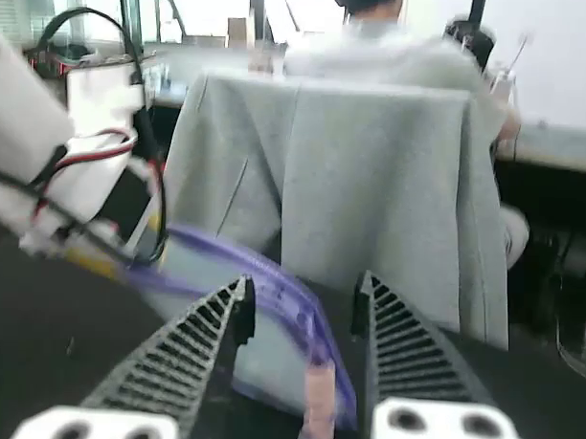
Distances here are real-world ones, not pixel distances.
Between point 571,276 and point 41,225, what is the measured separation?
1417mm

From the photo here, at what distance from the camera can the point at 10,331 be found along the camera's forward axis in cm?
44.3

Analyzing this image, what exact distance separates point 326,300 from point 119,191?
335 millimetres

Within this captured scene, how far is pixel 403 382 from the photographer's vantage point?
0.086 metres

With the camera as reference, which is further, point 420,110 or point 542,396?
point 420,110

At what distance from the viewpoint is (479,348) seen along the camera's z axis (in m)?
0.427

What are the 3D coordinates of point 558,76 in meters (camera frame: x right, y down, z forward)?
(1.014, -0.545, 1.663)

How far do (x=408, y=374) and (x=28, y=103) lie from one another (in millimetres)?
165

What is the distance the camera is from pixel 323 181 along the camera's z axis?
59.7 centimetres

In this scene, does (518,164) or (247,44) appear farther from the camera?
(247,44)

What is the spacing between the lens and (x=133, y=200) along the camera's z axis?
8.37 inches

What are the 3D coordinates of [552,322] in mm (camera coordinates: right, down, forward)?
(773, 308, 1315)

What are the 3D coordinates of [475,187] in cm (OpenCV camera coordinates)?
(23.1, -4.0, 55.3)

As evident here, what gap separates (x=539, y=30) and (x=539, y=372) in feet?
5.517

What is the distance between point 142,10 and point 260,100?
2.113 metres

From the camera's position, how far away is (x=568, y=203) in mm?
1193

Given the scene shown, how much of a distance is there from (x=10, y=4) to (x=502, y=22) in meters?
2.481

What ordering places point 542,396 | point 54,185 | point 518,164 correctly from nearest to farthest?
point 54,185 → point 542,396 → point 518,164

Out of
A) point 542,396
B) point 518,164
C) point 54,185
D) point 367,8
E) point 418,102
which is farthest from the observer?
point 518,164

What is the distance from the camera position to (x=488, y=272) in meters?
0.567

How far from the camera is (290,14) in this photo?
5.734 feet

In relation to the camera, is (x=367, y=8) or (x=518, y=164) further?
(x=518, y=164)

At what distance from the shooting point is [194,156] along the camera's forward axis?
2.264 feet
